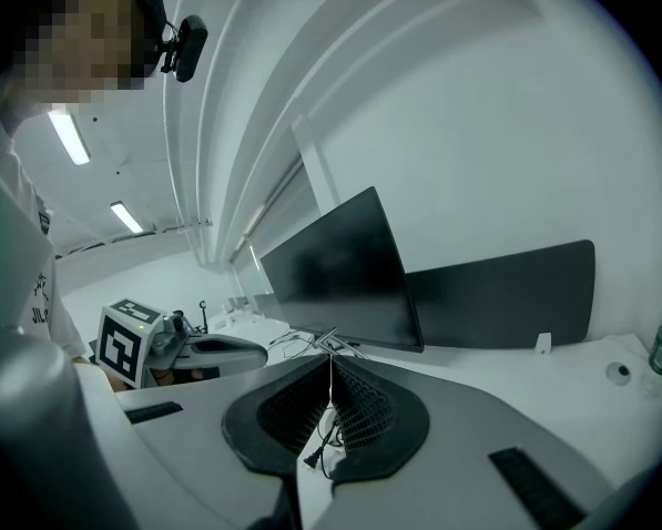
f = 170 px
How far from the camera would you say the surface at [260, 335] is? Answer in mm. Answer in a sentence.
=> The z-distance from the camera to the surface at [260, 335] is 1097 mm.
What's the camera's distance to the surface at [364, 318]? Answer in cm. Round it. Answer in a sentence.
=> Looking through the camera, the surface at [364, 318] is about 41 cm away.
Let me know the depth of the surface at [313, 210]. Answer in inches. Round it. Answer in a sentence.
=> The distance from the camera to the surface at [313, 210] is 41 in.
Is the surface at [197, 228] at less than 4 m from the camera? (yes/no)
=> yes
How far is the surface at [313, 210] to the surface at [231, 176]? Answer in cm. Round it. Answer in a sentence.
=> The distance separating the surface at [313, 210] and the surface at [231, 176] is roughly 81 cm.
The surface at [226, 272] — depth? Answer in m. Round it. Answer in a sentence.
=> The surface at [226, 272] has a depth from the camera of 3.40 m.
